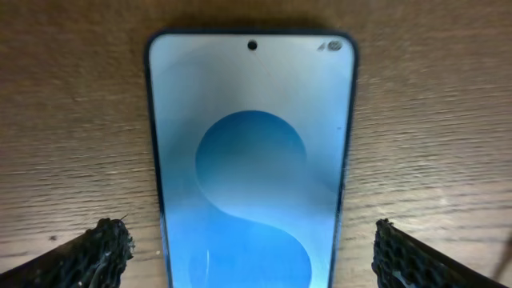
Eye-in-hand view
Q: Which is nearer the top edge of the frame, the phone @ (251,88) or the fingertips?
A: The phone @ (251,88).
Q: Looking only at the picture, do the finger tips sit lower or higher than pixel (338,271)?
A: Higher.
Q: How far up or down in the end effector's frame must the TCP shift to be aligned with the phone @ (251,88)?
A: Up: 4.8 cm.
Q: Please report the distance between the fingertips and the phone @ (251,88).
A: 5.5 cm.
